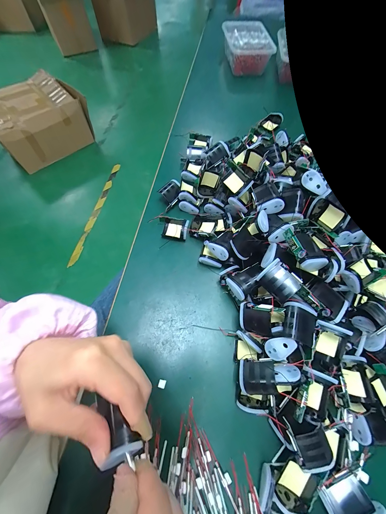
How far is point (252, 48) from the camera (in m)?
0.549
